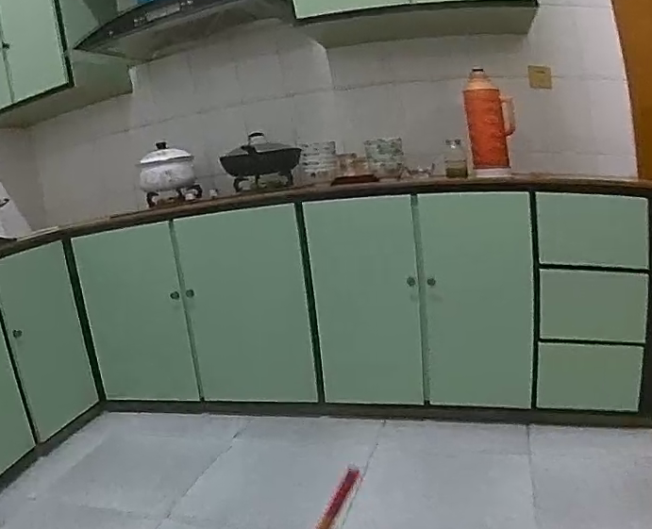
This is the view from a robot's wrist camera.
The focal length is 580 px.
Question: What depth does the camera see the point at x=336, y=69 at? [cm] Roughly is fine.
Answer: 228 cm.

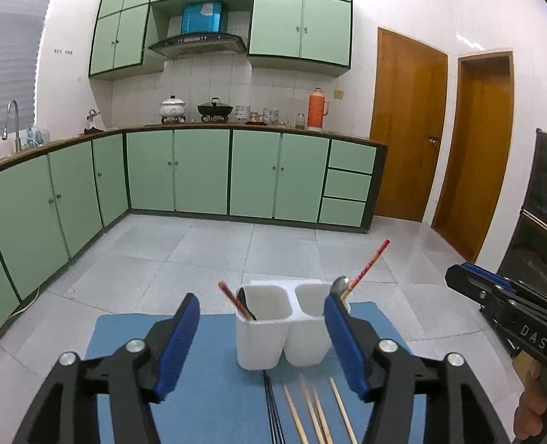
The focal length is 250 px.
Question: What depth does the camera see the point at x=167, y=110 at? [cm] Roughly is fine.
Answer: 183 cm.

